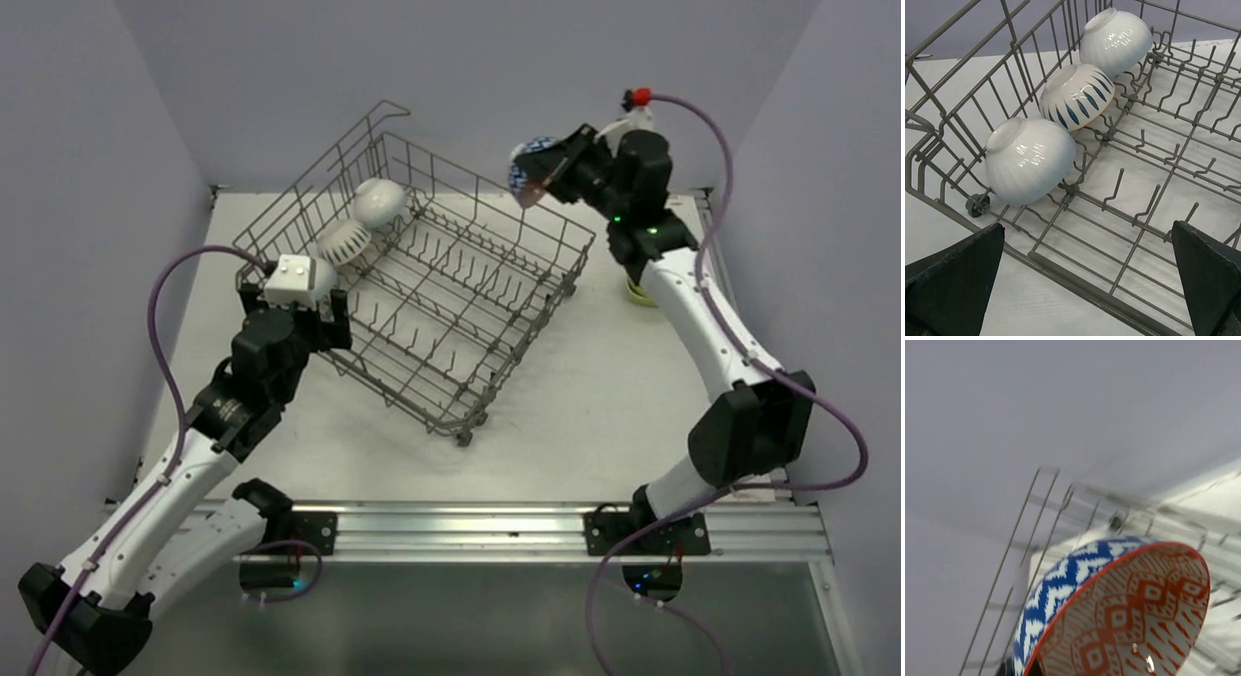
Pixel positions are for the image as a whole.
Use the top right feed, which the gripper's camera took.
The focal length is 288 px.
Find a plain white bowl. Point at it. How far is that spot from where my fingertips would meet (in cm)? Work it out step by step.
Where the fingertips would meet: pixel (1088, 226), depth: about 14.8 cm
Plain white bowl: pixel (1116, 40), depth: about 39.6 cm
Forward = object depth - fingertip depth = 39.6 - 14.8 = 24.8 cm
Right of the fingertips: about 2.5 cm
Down from the fingertips: about -21.6 cm
Total distance = sqrt(forward^2 + right^2 + down^2) = sqrt(24.8^2 + 2.5^2 + (-21.6)^2) = 33.0 cm
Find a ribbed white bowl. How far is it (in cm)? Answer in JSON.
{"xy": [1027, 160], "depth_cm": 30.3}
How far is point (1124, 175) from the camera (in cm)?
40.3
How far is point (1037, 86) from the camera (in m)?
0.411
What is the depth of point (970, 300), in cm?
10.9
